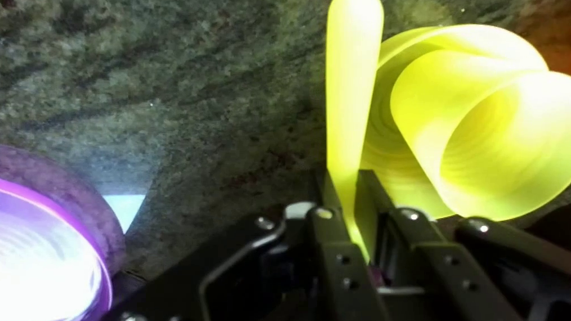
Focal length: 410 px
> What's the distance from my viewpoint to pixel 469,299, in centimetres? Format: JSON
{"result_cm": 9}
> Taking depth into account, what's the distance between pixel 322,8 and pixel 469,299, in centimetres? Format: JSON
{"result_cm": 19}
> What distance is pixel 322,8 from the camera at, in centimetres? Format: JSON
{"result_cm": 24}
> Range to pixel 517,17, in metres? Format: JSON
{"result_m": 0.25}
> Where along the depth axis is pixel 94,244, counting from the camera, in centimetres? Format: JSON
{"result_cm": 29}
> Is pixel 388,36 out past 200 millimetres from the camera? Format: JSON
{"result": true}
